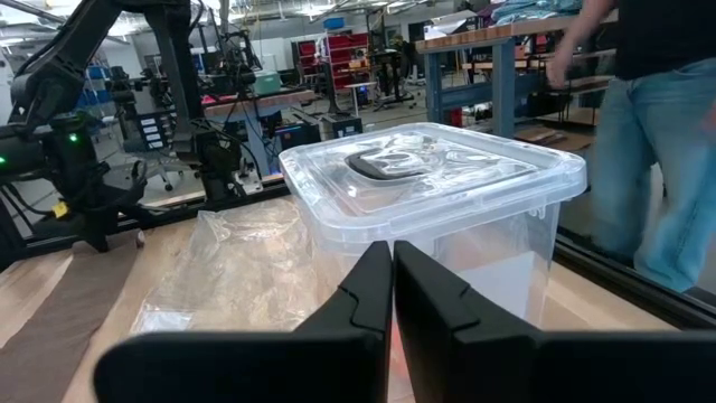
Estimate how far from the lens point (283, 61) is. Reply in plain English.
Approximately 456.4cm.
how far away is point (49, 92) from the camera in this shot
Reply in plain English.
The camera is 48.1cm from point (49, 92).
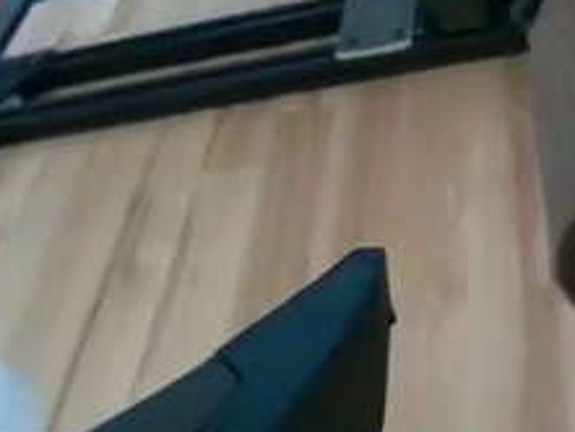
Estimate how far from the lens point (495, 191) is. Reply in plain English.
Approximately 43.9cm.
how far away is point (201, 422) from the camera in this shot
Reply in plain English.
The camera is 6.7cm from point (201, 422).
